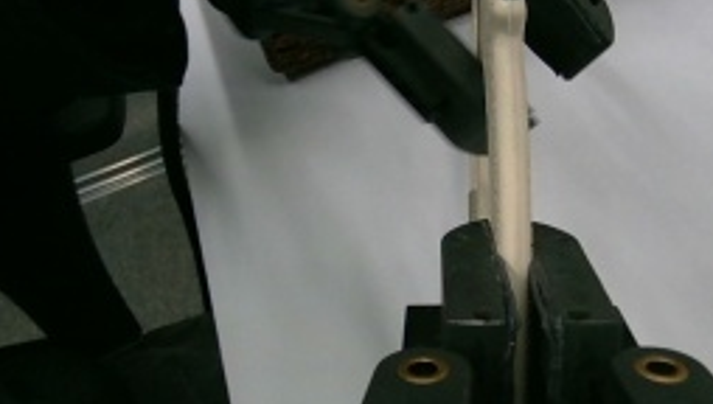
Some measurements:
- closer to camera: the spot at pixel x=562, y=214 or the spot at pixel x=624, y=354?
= spot at pixel x=624, y=354
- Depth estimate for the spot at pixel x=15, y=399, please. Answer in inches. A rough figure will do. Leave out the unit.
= 13
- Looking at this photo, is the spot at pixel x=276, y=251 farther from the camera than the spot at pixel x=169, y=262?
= No
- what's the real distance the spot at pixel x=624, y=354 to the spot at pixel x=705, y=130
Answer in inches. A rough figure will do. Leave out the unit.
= 10
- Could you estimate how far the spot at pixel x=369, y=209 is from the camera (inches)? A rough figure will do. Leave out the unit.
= 11
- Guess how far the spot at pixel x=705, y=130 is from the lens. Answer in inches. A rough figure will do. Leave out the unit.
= 11
